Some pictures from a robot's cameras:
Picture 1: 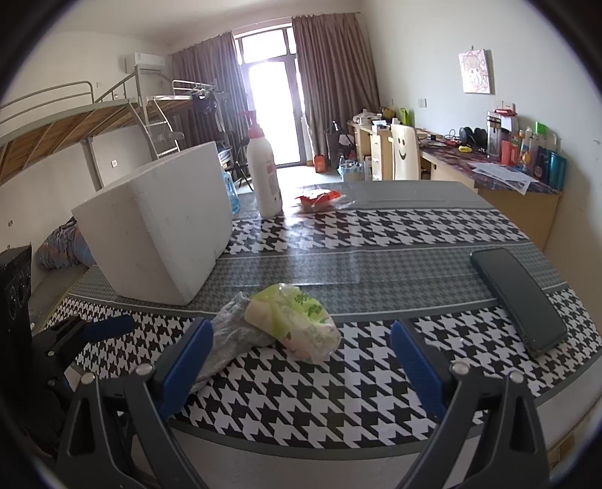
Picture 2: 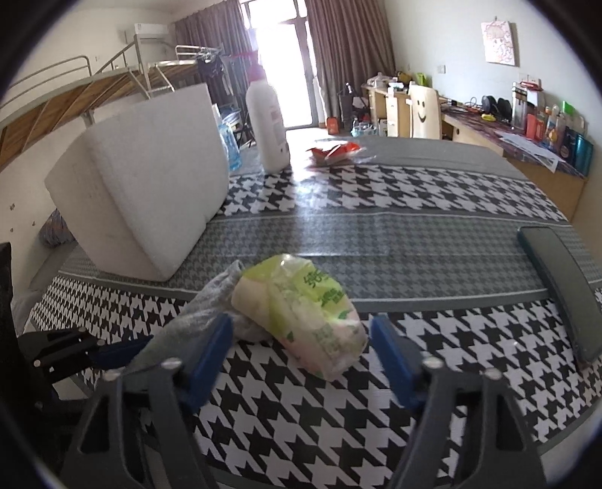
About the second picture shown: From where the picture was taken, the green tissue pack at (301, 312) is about 11.9 cm away.
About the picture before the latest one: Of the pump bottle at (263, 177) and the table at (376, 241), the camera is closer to the table.
